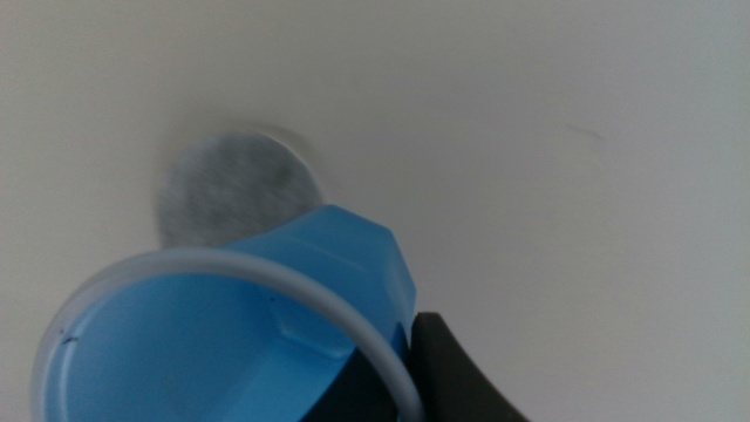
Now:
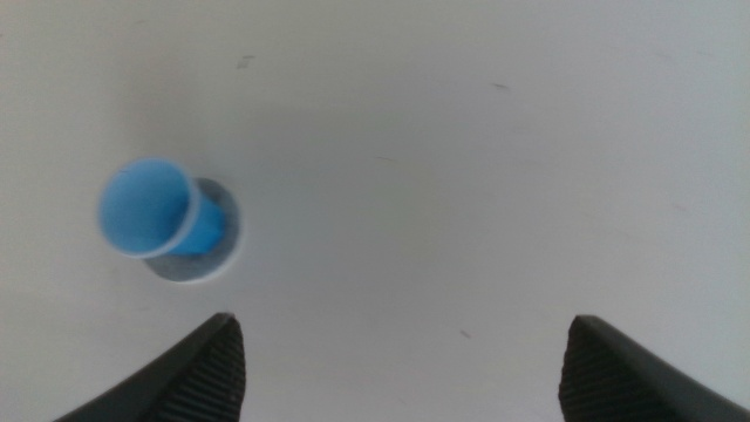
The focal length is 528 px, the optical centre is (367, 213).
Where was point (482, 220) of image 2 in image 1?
out of view
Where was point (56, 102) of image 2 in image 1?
out of view
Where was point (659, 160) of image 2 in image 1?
out of view
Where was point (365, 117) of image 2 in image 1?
[560, 28]
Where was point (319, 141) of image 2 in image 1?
[465, 68]
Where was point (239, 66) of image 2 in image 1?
out of view
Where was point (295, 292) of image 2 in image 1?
hidden
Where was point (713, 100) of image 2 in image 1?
out of view
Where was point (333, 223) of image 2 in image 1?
[481, 227]
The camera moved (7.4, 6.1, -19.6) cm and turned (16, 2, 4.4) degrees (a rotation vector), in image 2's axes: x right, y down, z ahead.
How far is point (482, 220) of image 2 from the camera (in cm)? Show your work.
Same point in image 1: out of view, so can't triangulate
Depth by eye: about 41.3 cm
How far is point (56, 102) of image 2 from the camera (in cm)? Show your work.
Same point in image 1: out of view, so can't triangulate
Depth by eye: about 49.4 cm
